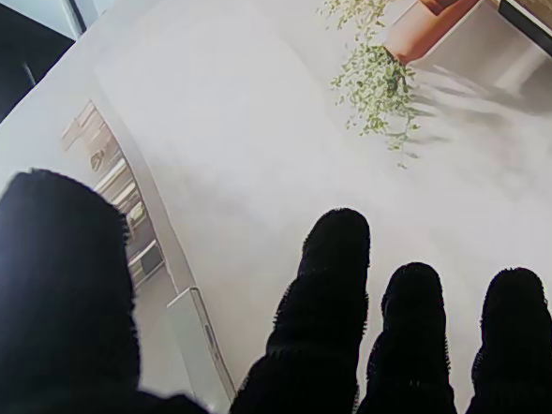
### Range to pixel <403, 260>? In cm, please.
68.4 cm

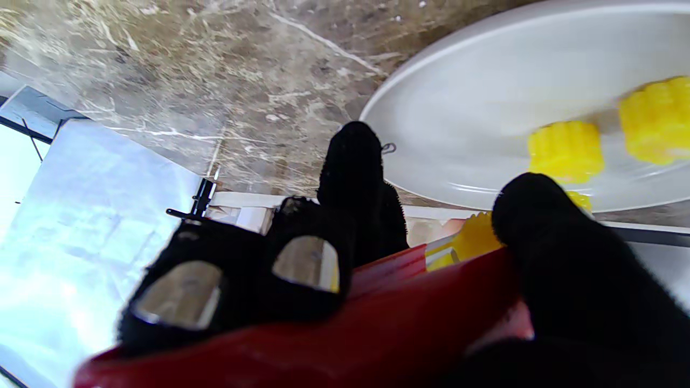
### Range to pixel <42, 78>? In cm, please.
34.6 cm

